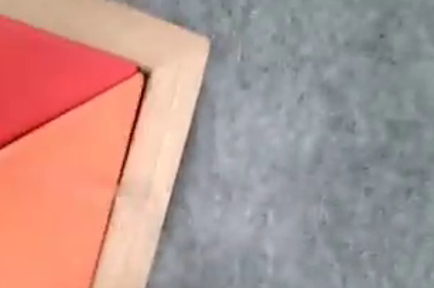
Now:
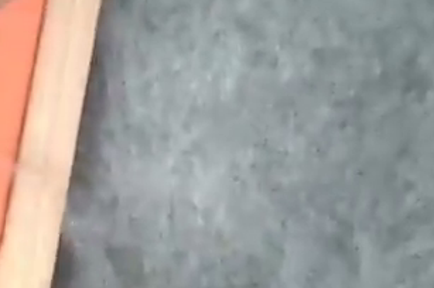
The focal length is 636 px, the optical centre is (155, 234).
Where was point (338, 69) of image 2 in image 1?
[409, 140]
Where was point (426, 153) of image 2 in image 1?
out of view
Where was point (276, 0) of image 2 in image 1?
[359, 70]
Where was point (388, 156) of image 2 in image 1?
out of view
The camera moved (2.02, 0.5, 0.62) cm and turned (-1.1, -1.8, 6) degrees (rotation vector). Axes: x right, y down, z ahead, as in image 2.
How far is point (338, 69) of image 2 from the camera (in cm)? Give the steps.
In image 1: (409, 140)
Lens distortion: small
Corrected for the turn = (409, 140) rotated by (1.1, 1.8, -6) degrees = (421, 99)
Disparity in x = 421 − 338 = 83 px
Pixels from centre = 421 − 155 = 266 px
Depth = (focal length × move right − pixels from centre × move ahead) ÷ disparity = (636 × 2.02 − 266 × 0.62) ÷ 83 = (1284.72 − 164.92) ÷ 83 = 1119.8 ÷ 83 = 13.5 cm
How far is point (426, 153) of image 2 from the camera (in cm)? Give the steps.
In image 1: out of view, so can't triangulate
Estimated depth ≈ 13.8 cm
